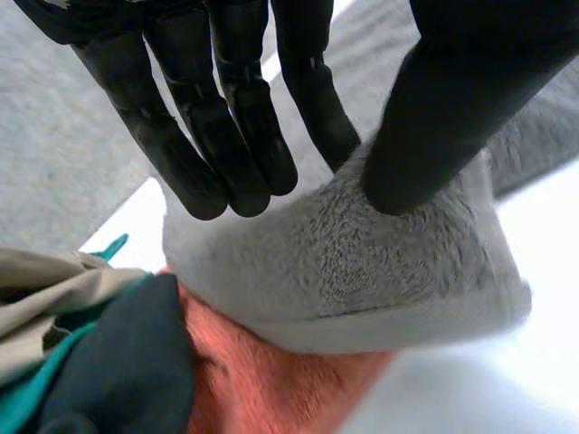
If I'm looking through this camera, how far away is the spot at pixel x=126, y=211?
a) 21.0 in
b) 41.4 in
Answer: a) 21.0 in
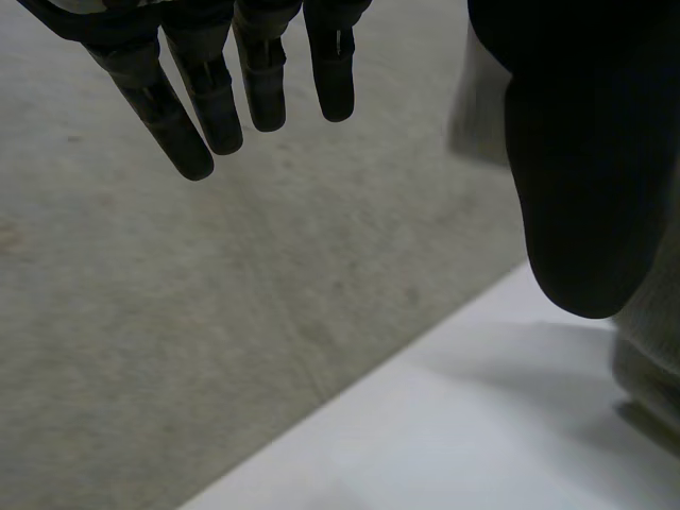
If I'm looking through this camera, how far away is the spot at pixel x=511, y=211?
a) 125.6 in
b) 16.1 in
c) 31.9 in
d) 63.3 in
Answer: c) 31.9 in
